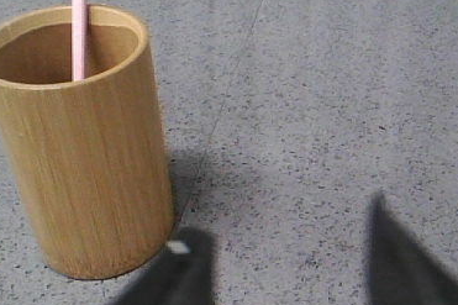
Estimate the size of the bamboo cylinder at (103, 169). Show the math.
Actual size ≈ 14.8 cm
Endpoints: (46, 8), (138, 264)
Size in pixels = sqrt((138 - 46)^2 + (264 - 8)^2) = 272 px
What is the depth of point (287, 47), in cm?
54.0
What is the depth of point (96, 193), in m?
0.30
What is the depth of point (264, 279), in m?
0.34
